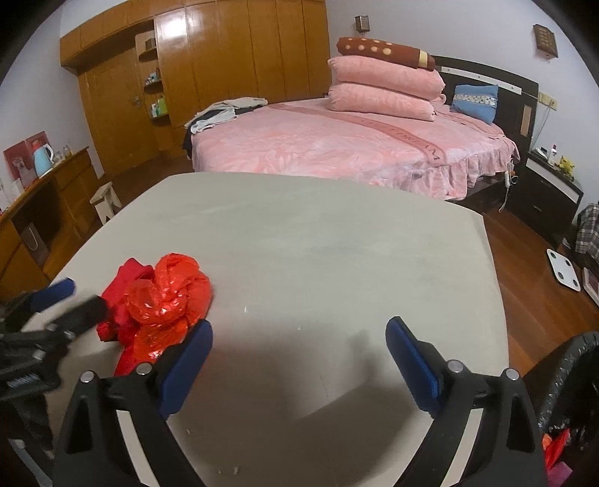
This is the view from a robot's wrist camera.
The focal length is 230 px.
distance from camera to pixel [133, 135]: 90.4 inches
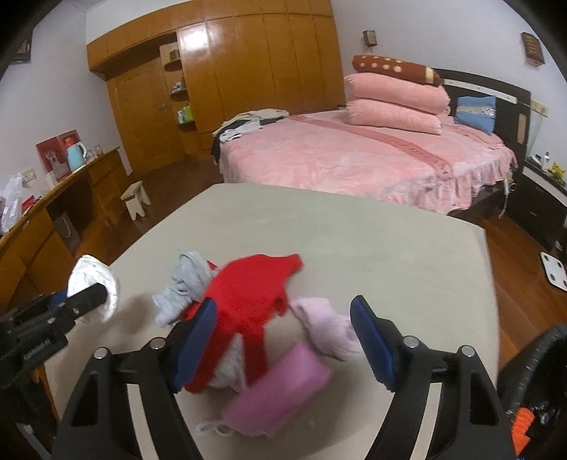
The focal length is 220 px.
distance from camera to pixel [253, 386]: 5.3 inches
